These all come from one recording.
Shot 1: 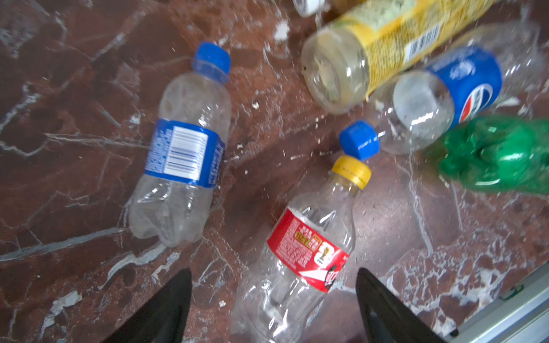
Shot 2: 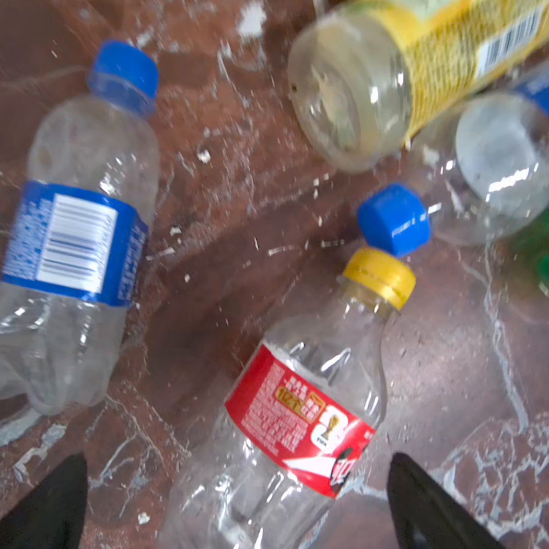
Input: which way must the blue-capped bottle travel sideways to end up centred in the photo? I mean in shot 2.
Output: Right.
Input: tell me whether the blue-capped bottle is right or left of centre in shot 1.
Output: Left.
